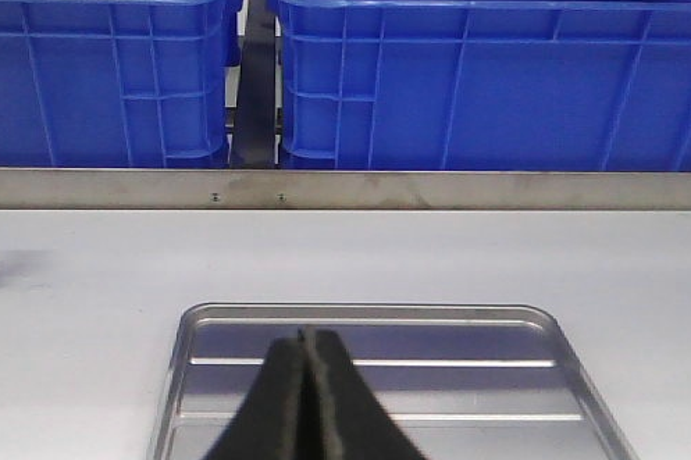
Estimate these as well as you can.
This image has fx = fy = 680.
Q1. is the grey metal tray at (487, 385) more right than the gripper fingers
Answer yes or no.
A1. Yes.

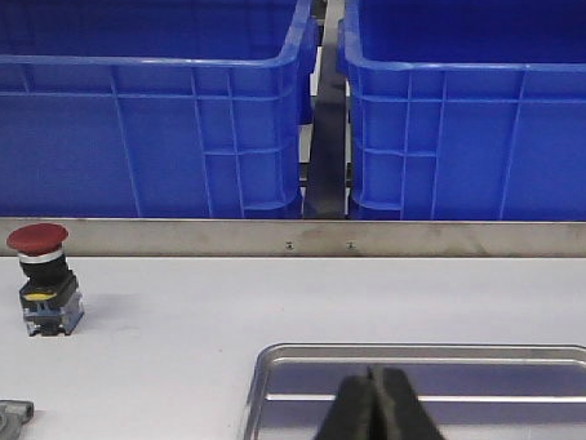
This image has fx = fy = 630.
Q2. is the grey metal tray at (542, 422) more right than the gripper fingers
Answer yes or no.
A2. Yes.

